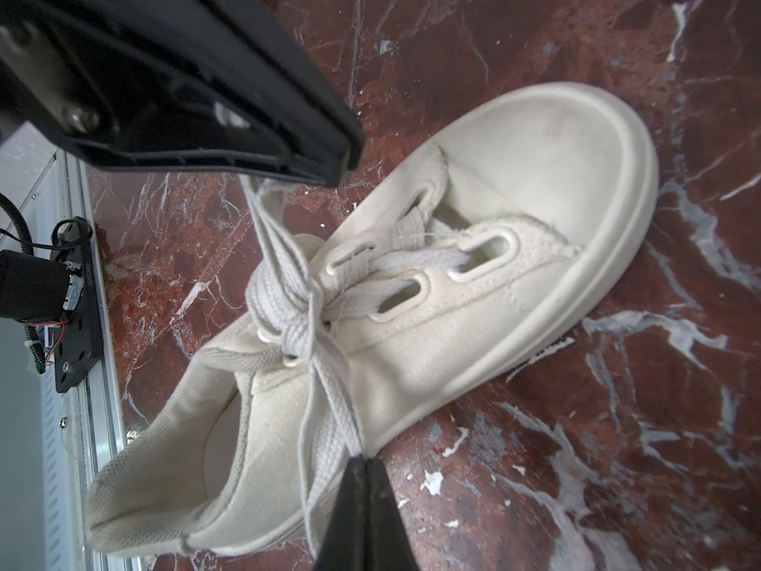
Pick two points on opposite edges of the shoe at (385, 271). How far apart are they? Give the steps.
Physical size ≈ 23.3 cm
Edge pixels: (87, 535), (594, 88)
Size in the image = √((594 − 87)² + (535 − 88)²) = 676 px
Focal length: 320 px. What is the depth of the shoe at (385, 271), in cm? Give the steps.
Depth = focal length × physical size ÷ size in the image = 320 × 23.3 ÷ 676 = 11.0 cm
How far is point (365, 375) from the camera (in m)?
0.110
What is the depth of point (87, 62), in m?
0.072
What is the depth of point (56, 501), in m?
0.296
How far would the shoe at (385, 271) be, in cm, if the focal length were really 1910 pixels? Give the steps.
Depth = focal length × physical size ÷ size in the image = 1910 × 23.3 ÷ 676 = 65.8 cm
